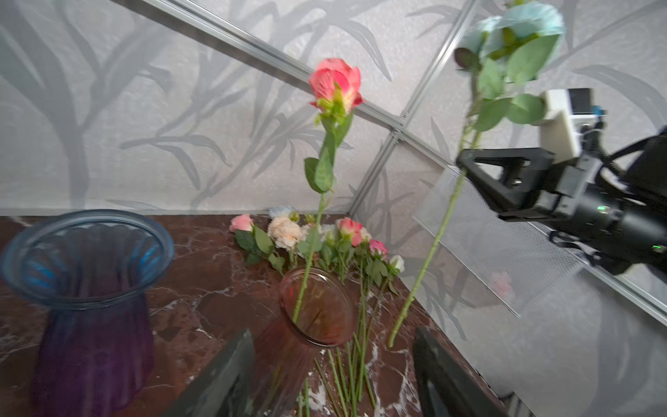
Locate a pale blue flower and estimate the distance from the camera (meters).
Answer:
(520, 21), 0.256 meters

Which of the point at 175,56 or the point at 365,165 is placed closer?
the point at 175,56

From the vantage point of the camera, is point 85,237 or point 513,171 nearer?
point 85,237

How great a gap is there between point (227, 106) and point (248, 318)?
42.1cm

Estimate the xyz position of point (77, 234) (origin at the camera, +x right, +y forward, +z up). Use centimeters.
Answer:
(-23.2, 21.2, -2.3)

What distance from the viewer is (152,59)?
1.324 ft

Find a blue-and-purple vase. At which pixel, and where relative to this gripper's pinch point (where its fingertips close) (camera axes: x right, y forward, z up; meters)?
[91, 289], offset (-0.239, 0.136, -0.026)

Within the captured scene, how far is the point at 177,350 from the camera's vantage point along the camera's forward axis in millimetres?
357

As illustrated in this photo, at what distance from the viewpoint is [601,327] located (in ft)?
1.715

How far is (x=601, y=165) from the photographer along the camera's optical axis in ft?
0.778

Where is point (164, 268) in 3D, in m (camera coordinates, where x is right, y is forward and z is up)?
(-0.153, 0.212, -0.052)

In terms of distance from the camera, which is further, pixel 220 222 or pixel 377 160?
pixel 377 160

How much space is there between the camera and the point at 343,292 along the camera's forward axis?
0.307 meters

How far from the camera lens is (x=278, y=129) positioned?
24.44 inches

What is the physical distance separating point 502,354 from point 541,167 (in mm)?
638

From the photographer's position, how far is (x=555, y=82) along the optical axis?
586mm

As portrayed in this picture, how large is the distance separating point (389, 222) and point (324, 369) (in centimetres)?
58.0

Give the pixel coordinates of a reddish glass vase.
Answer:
(316, 306)

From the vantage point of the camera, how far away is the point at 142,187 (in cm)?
51.6

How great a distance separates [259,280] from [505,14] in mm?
573
